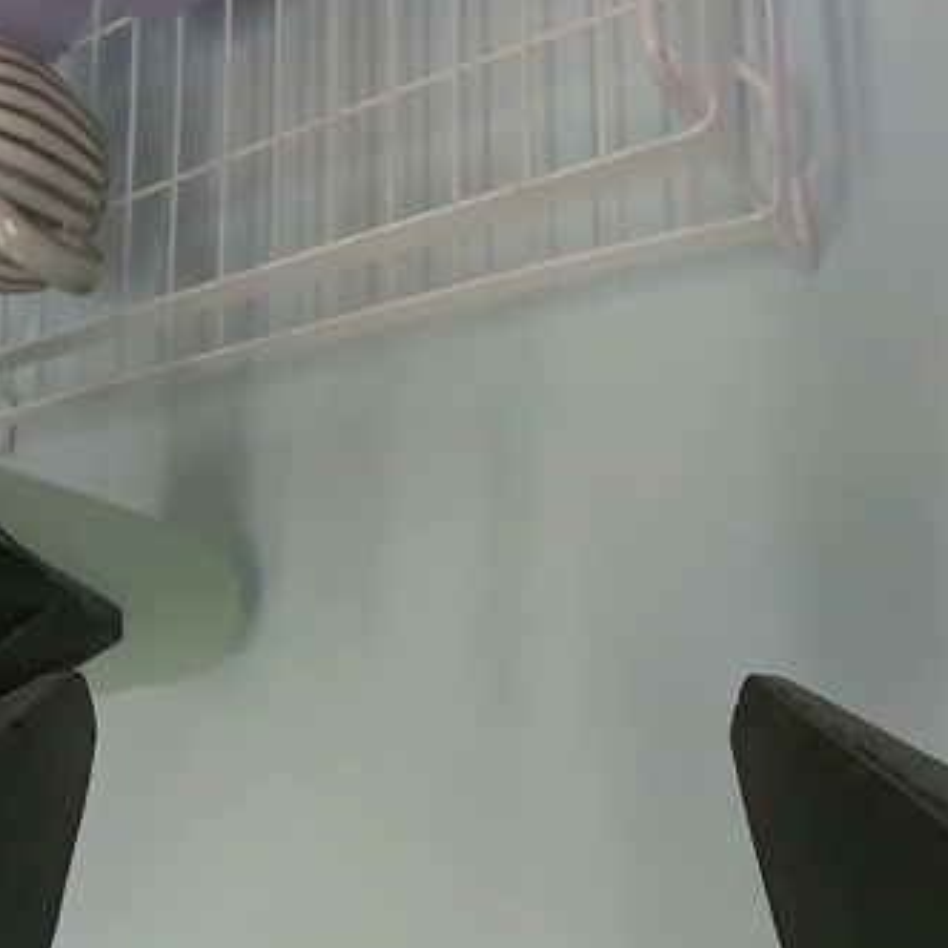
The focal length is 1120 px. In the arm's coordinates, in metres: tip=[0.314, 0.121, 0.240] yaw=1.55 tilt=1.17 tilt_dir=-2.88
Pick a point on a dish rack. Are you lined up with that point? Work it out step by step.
Dish rack: at (448, 95)
Going straight down, the gripper lands at: (828, 750)
Gap right in the image ≈ -0.117 m
Gap up in the image ≈ 0.250 m
Image right, in the arm's axes = (cos(yaw), sin(yaw)) = (cos(1.55), sin(1.55)) = (0.021, 1.000)
Image up, in the arm's axes = (-sin(yaw), cos(yaw)) = (-1.000, 0.021)
Move = gap right × image right + gap up × image up = -0.117 × (0.021, 1.000) + 0.250 × (-1.000, 0.021) = (-0.252, -0.112) m
New position = tip + move = (0.314, 0.121) + (-0.252, -0.112) = (0.062, 0.009) m
Length of the move = √((-0.252)² + (-0.112)²) = 0.276 m
Lined up (within 0.02 m)? 0.276 ≥ 0.02, so no
